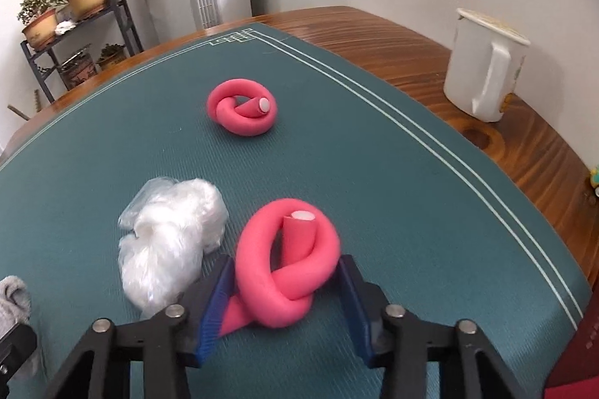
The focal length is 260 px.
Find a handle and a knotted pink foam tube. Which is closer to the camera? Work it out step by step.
Handle: at (488, 103), depth ≈ 17.5 cm
Knotted pink foam tube: at (276, 300), depth ≈ 9.6 cm
Compare the depths: 9.6 < 17.5
Answer: knotted pink foam tube
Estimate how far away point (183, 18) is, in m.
0.90
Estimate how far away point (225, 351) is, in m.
0.11
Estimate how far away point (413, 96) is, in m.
0.23
